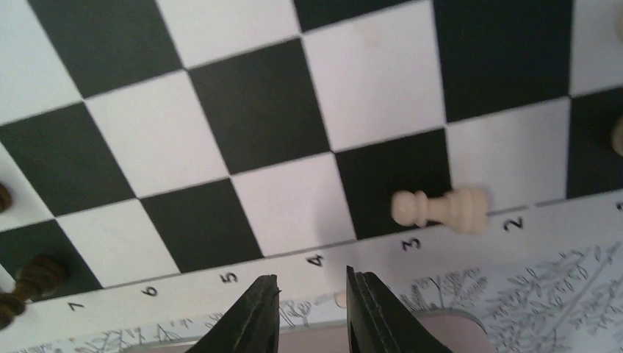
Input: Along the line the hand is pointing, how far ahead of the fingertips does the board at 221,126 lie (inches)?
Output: 1in.
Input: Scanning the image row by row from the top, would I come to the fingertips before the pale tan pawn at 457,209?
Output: No.
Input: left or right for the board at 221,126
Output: Left.
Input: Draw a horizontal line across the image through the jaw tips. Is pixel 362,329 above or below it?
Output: Below.
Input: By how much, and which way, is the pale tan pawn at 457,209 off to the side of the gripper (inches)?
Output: 2in to the right.
